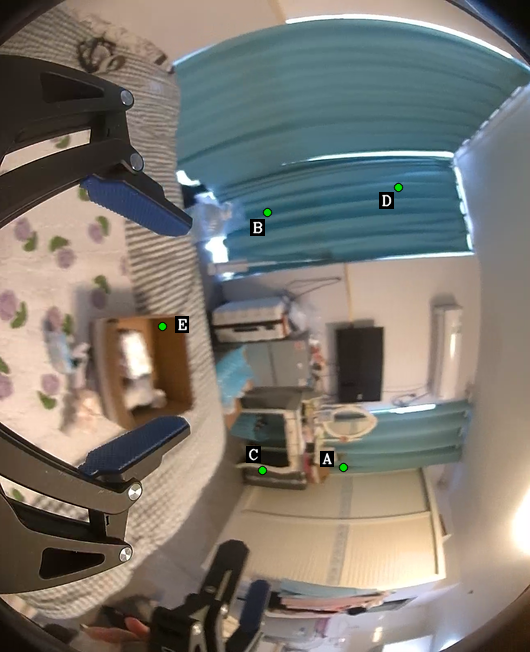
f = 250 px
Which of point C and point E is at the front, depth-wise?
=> Point E is closer.
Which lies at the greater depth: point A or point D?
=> My answer is point A.
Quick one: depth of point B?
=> It's roughly 2.13 meters from the lens.
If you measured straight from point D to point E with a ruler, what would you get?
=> approx 2.21 meters
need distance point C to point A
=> About 0.90 meters, straight-line.
